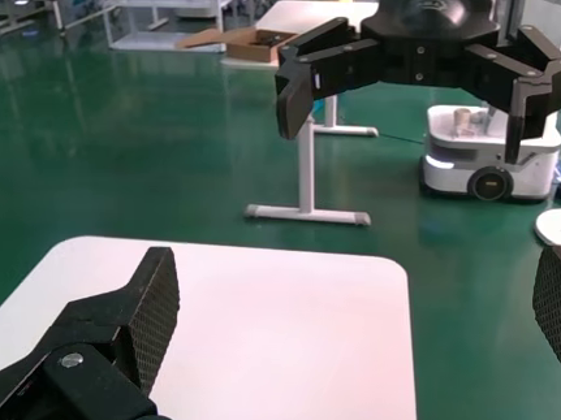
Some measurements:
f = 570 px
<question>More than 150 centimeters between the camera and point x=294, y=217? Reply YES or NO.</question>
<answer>YES</answer>
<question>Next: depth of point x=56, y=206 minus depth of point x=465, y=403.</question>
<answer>122 centimeters</answer>
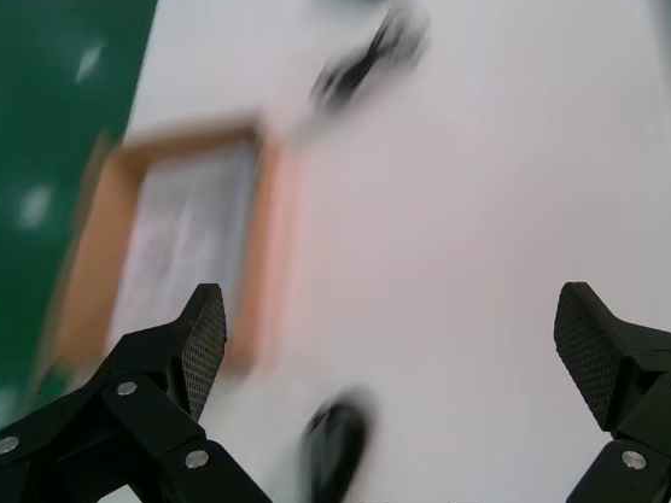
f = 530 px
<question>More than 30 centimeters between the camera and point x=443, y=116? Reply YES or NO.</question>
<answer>YES</answer>
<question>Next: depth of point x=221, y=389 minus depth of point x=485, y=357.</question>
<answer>8 centimeters</answer>
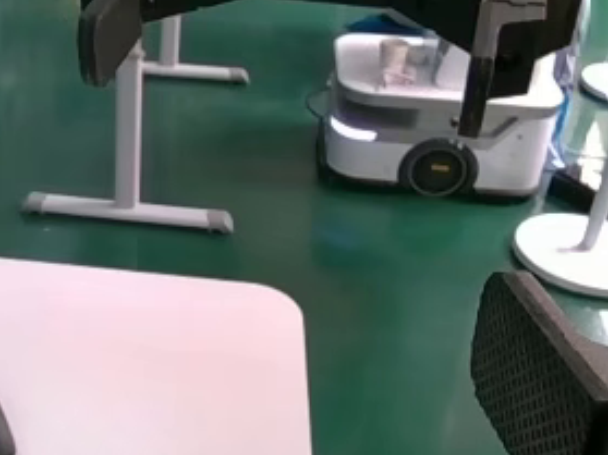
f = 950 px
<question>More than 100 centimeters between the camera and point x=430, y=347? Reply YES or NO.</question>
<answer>YES</answer>
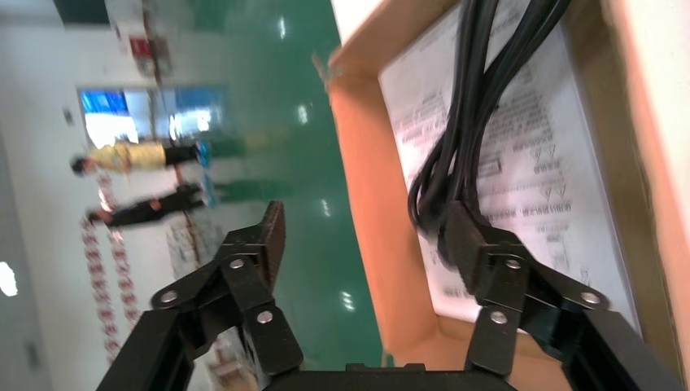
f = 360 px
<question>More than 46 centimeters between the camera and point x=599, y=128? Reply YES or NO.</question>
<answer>NO</answer>
